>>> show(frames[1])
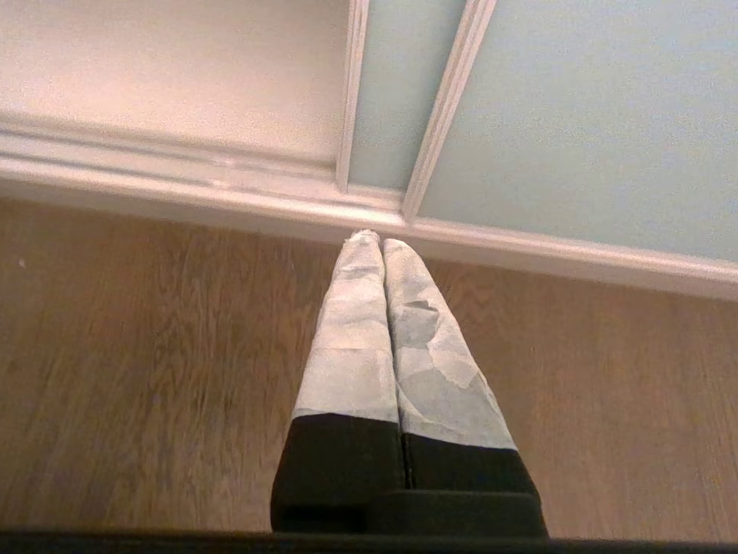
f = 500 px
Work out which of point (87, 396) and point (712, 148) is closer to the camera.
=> point (712, 148)
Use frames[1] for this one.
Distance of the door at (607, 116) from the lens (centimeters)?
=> 51.9 centimetres
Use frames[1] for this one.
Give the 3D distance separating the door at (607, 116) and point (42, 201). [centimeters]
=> 78.6 centimetres
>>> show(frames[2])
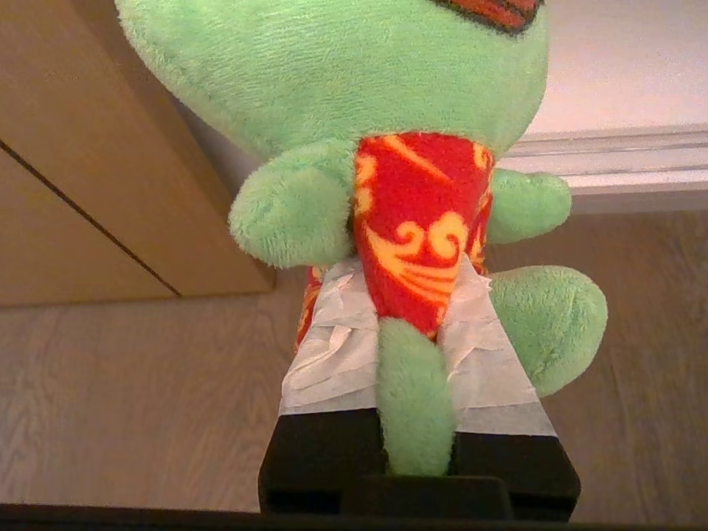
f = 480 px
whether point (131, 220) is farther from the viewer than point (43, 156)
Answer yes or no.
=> yes
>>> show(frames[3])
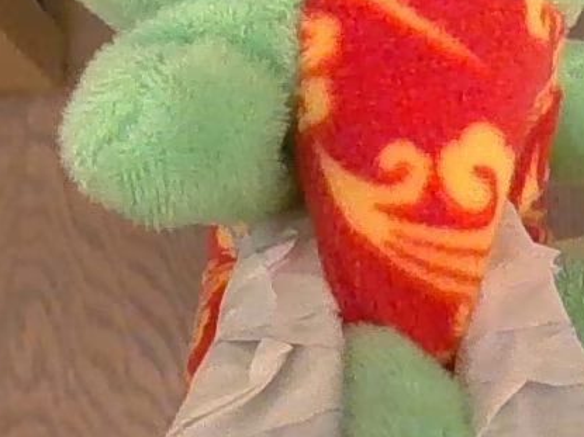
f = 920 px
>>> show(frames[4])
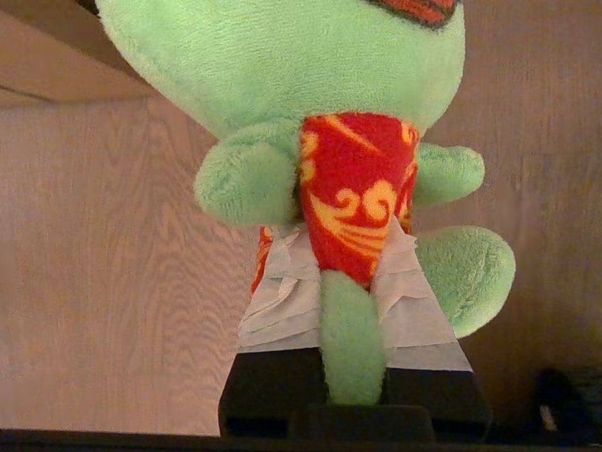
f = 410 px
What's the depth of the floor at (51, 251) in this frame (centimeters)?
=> 59.7 centimetres
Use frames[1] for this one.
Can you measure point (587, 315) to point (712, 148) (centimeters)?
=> 30.7 centimetres
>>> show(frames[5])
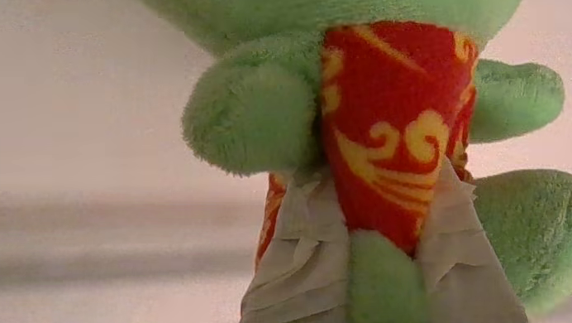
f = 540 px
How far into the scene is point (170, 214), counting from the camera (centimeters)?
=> 24.4 centimetres
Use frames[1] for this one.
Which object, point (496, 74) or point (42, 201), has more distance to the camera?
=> point (42, 201)
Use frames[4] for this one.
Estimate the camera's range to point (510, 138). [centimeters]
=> 56.2 centimetres
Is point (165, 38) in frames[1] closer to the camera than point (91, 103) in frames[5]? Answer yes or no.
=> no
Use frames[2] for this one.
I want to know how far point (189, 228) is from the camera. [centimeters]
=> 56.9 centimetres
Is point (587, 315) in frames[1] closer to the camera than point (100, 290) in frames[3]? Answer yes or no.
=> no
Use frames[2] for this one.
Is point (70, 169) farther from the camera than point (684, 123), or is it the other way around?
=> point (684, 123)
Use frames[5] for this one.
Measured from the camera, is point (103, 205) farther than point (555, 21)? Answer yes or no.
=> no
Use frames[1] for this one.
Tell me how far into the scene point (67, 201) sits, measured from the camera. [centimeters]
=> 73.1 centimetres
